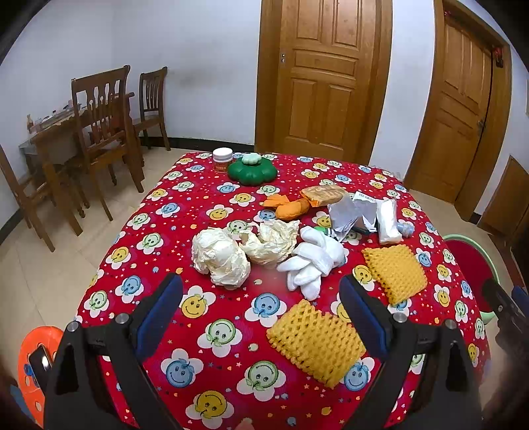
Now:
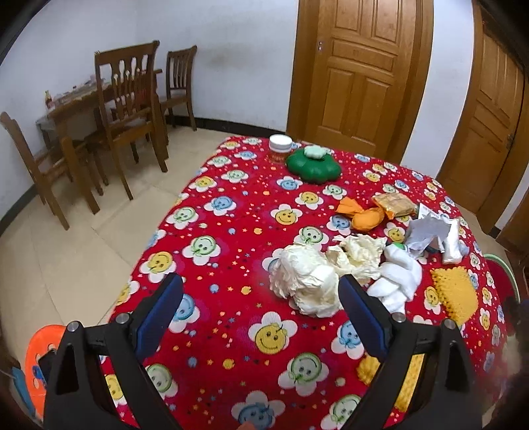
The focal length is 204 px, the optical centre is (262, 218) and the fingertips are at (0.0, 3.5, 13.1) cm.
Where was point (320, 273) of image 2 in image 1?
[219, 246]
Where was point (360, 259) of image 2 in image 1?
[269, 239]
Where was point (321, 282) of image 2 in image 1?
[217, 252]
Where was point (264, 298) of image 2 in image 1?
[191, 275]
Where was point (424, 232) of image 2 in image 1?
[349, 215]
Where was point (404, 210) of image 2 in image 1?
[332, 199]
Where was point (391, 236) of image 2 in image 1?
[320, 222]
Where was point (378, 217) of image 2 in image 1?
[300, 206]
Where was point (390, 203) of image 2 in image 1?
[317, 194]
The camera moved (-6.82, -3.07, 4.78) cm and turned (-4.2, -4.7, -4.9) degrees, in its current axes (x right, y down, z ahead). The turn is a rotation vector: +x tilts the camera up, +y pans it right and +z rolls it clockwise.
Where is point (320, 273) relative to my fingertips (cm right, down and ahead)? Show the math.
Same point in image 1: (219, 246)
Lens distortion: small
Corrected for the turn = (219, 246) rotated by (4.2, 4.7, 4.9) degrees = (235, 228)
Shift in x = 235 - 320 = -85 px
Pixels from centre = 235 - 262 = -27 px
Depth = (focal length * move right - pixels from centre * move ahead) / shift = (204 * (-6.82) - (-27) * 4.78) / (-85) = (-1391.28 - (-129.06)) / (-85) = -1262.22 / (-85) = 14.8 cm
Right of the camera ~ 4.5 cm
Down from the camera ~ 4.2 cm
Offset = (right, down, depth) - fingertips = (4.5, 4.2, 14.8) - (0.0, 3.5, 13.1) = (4.5, 0.7, 1.7) cm
Between the fingers? maybe
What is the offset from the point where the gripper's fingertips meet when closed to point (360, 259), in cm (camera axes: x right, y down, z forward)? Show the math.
Same point in image 1: (269, 239)
Lens distortion: too large to triangulate
Estimated depth ~ 17.2 cm
Right of the camera ~ 9.2 cm
Down from the camera ~ 3.8 cm
Offset = (right, down, depth) - fingertips = (9.2, 3.8, 17.2) - (0.0, 3.5, 13.1) = (9.2, 0.3, 4.1) cm
Between the fingers? no
